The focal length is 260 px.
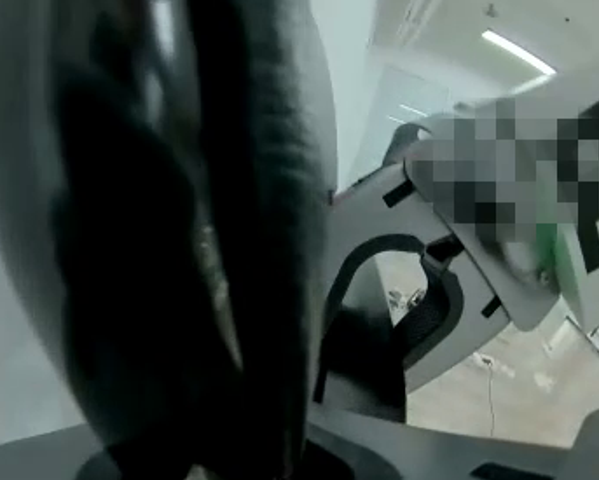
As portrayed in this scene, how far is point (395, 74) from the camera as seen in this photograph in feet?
12.36

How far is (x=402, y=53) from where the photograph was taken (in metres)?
3.66

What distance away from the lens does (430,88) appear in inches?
148.03

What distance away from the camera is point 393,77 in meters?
3.78

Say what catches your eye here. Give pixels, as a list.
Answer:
- backrest [179,138]
